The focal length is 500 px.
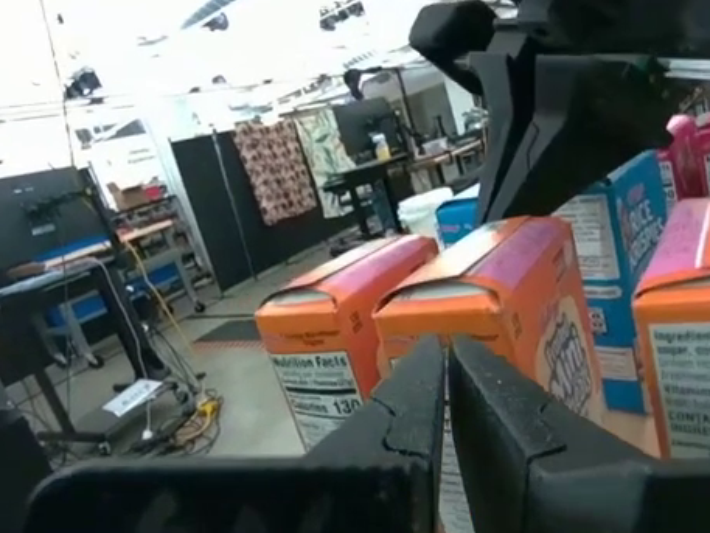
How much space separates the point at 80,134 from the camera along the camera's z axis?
504.1cm

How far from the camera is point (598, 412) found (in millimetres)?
178

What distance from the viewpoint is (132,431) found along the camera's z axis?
110.02 inches

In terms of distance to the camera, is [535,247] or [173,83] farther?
[173,83]

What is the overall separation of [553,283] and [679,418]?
0.062 meters

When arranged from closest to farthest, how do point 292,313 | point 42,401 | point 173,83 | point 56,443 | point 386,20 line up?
point 292,313
point 56,443
point 42,401
point 386,20
point 173,83

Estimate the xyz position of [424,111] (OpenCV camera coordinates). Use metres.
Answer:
(0.714, -1.566, 5.025)

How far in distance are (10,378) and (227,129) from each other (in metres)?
3.151

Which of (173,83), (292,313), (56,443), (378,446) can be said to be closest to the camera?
(378,446)

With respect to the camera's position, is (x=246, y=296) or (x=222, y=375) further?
(x=246, y=296)

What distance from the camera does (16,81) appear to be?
469.4cm

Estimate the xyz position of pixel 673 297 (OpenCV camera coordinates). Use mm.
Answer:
(62, 6, 92)

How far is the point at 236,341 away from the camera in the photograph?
386.5cm

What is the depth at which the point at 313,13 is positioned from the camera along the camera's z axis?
4924 mm

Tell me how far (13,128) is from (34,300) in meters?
2.826

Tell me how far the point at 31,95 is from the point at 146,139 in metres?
0.993

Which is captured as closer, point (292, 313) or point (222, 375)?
point (292, 313)

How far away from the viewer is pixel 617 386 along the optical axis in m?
0.240

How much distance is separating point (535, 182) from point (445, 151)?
4.544 metres

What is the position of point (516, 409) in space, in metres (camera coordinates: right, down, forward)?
(0.023, 0.020, 0.069)

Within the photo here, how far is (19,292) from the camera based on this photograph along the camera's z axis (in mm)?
2631

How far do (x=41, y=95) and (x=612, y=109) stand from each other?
18.689 feet

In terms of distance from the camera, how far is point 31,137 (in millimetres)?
4782
